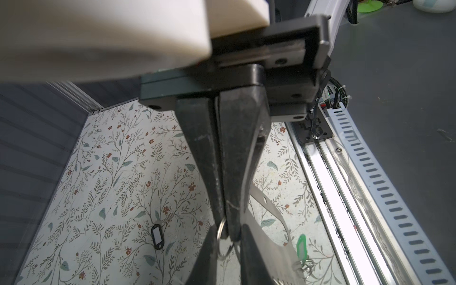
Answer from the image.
Operator: How should I move, left or right, to get my gripper in line with the black-framed key tag?
Robot: Confirmed: left.
Operator: vertical offset of the tiny light green-tag key from the tool axis in the gripper's frame in meters?
Robot: Nudge it 0.183 m down.
Operator: I want to know how far the tiny light green-tag key is from the camera. Measure in meters.
Robot: Estimated at 0.275 m.
